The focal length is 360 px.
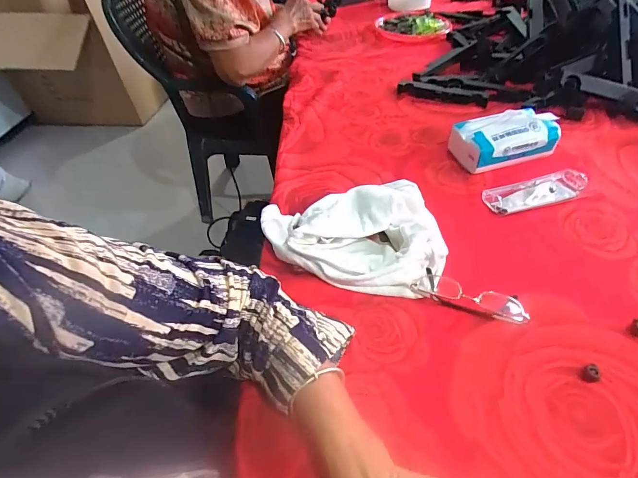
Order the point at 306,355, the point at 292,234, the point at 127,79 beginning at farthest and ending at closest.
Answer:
the point at 127,79
the point at 292,234
the point at 306,355

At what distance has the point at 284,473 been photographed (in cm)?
31.7

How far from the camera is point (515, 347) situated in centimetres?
36.3

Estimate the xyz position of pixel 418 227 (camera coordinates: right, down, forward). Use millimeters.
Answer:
(124, -14, 429)

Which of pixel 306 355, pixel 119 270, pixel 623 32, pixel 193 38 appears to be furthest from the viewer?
pixel 193 38

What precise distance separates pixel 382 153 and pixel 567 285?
1.229 ft

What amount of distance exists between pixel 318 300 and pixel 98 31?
5.277 ft

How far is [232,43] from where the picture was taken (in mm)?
788

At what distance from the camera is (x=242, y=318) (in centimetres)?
32.1

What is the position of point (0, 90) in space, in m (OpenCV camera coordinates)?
(-1.296, -0.612, 1.636)

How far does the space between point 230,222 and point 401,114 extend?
50.3cm

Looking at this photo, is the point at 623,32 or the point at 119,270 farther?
the point at 623,32

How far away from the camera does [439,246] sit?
416mm

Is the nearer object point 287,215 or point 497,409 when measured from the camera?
point 497,409

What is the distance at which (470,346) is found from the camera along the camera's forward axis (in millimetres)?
373

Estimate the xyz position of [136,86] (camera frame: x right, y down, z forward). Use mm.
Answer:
(-764, -647, 1625)

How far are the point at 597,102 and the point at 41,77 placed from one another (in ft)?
6.673

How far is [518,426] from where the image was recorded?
31.4 centimetres

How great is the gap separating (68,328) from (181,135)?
61.08 inches

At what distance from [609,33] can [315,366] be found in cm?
82.4

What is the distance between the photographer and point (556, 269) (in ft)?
1.379

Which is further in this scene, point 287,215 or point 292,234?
point 287,215

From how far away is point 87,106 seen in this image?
5.704ft
